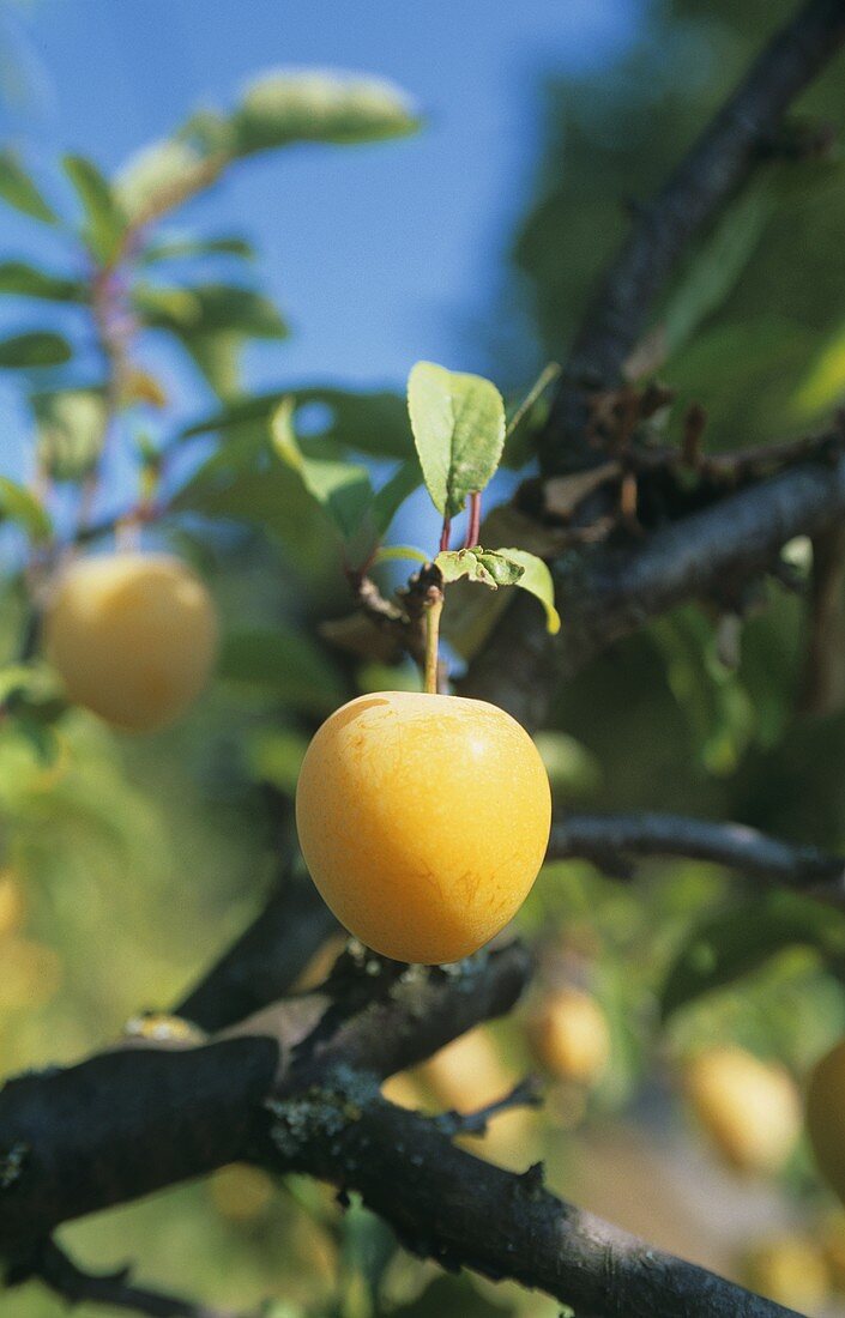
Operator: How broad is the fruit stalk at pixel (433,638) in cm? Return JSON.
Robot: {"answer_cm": 0.2}
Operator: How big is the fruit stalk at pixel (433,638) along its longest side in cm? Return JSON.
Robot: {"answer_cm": 1.5}
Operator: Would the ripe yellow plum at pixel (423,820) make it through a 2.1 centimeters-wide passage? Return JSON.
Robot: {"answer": false}
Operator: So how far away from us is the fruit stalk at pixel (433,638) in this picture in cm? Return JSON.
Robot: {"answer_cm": 19.6}
